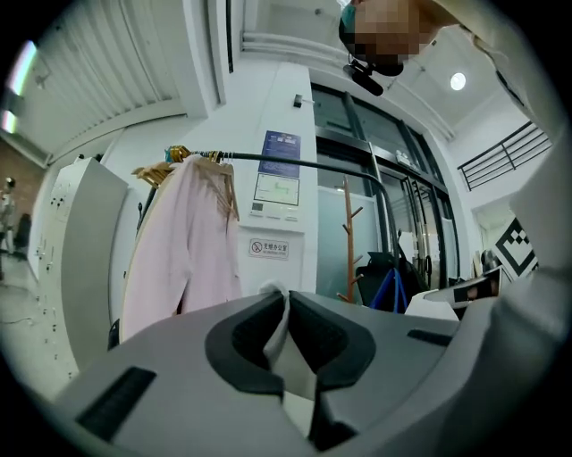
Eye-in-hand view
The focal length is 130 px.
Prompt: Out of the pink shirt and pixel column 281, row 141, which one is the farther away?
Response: Pixel column 281, row 141

